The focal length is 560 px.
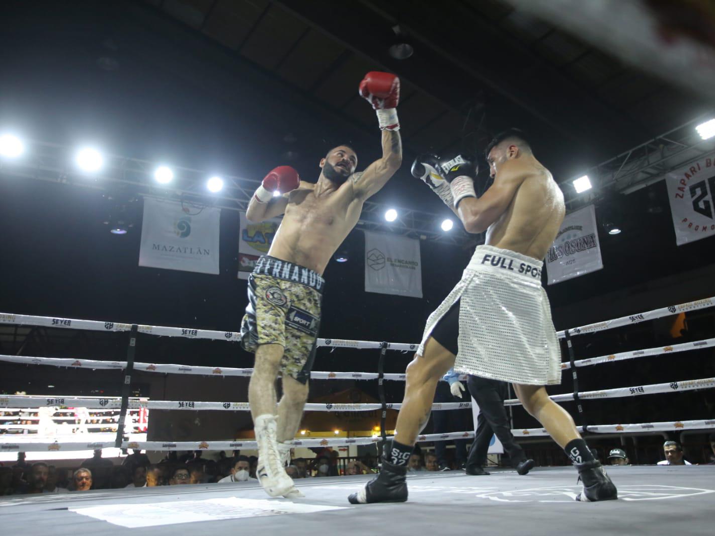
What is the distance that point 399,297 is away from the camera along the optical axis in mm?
11171

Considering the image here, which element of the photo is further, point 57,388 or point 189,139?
point 57,388

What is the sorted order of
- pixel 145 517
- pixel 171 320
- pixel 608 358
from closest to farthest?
pixel 145 517
pixel 608 358
pixel 171 320

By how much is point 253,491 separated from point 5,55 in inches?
261

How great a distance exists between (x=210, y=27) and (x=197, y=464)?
552 centimetres

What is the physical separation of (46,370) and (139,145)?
14.6 ft

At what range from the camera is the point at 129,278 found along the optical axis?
875cm

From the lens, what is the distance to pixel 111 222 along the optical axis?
7327mm

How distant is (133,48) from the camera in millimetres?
7396

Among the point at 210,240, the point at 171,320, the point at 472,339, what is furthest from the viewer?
the point at 171,320

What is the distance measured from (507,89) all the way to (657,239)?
460cm

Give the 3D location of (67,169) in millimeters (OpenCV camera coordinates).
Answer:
(-3475, -1185, 6767)

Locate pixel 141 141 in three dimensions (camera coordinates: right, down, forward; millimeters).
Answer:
(-2863, -1680, 7476)

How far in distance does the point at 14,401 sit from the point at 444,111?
6.36 m

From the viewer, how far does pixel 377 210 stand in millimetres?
8339

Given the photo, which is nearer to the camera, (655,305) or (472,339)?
(472,339)

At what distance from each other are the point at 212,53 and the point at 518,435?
6.29m

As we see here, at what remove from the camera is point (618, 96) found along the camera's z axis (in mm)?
7048

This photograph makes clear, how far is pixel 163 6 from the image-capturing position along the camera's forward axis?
733cm

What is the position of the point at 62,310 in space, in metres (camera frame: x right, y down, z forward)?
(-4.38, 0.64, 8.38)

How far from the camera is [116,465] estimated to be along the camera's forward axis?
20.0 ft

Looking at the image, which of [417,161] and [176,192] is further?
[176,192]

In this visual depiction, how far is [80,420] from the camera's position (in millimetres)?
9007
